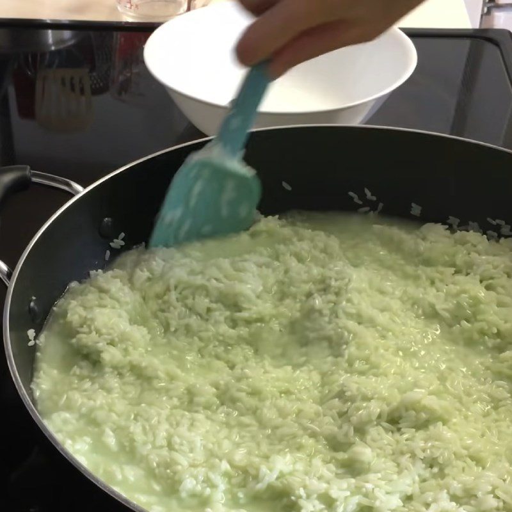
Question: Find the distance between the teal spatula located at (216,178) and the camera. Use a full sentence.
Answer: From the lens, the teal spatula located at (216,178) is about 0.722 m away.

Question: Find the distance between the spatula handle located at (244,110) and the camera. Use a full sentence.
Answer: From the lens, the spatula handle located at (244,110) is about 0.669 m away.

Question: Find the distance between the point at (352,395) and the camera. Use a full sentence.
Answer: From the lens, the point at (352,395) is about 0.657 m away.

Question: Find the distance between the point at (472,257) and the camera. Use a full sentence.
Answer: From the lens, the point at (472,257) is about 0.773 m away.

Question: Find the distance between the point at (111,276) and the camera. Use a full sentence.
Answer: From the lens, the point at (111,276) is about 0.756 m away.

Question: Find the distance between the point at (279,100) and the camera. Use a full sentence.
Answer: From the lens, the point at (279,100) is about 0.898 m away.

Question: Find the distance between the spatula handle located at (244,110) and the point at (279,100). Use a full sentence.
Answer: The estimated distance from the point at (279,100) to the spatula handle located at (244,110) is 0.234 m.

